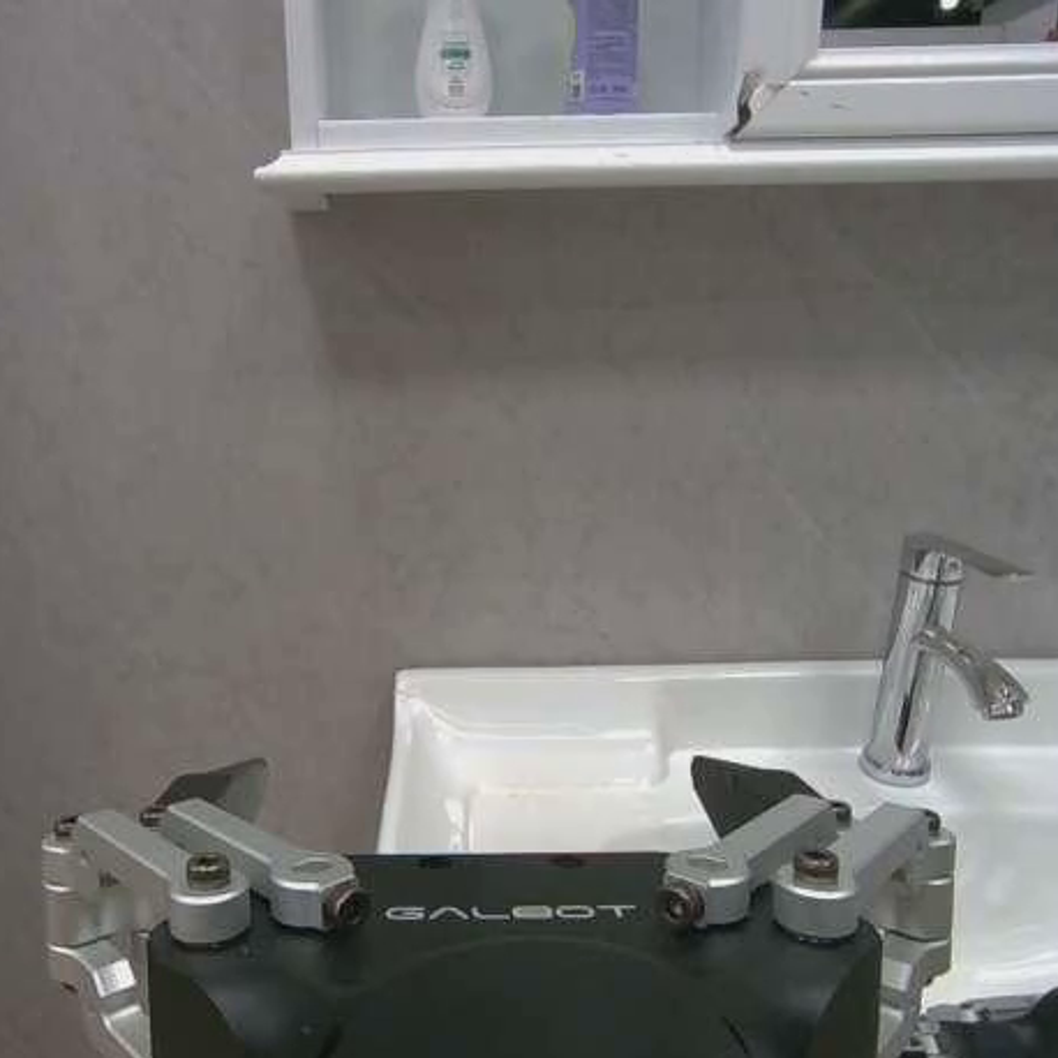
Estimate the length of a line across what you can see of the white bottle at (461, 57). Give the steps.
Real size ≈ 4.4 cm
Endpoints: (419, 57), (488, 57)
Size in pixels = 488 − 419 = 69 px
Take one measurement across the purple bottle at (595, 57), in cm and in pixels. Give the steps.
Real size ≈ 4.2 cm
Endpoints: (571, 57), (638, 57)
Size in pixels = 638 − 571 = 67 px
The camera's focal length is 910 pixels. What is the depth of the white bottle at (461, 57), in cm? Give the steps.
Depth = focal length × real size / size in pixels = 910 × 4.4 / 69 = 58.0 cm
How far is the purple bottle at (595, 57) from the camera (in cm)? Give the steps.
Depth = focal length × real size / size in pixels = 910 × 4.2 / 67 = 57.0 cm
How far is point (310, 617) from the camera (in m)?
0.767
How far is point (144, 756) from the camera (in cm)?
80.6
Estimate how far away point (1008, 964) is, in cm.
65.6
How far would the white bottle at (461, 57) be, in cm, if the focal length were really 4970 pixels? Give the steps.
Depth = focal length × real size / size in pixels = 4970 × 4.4 / 69 = 316.9 cm
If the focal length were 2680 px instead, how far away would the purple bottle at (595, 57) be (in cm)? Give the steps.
Depth = focal length × real size / size in pixels = 2680 × 4.2 / 67 = 168.0 cm
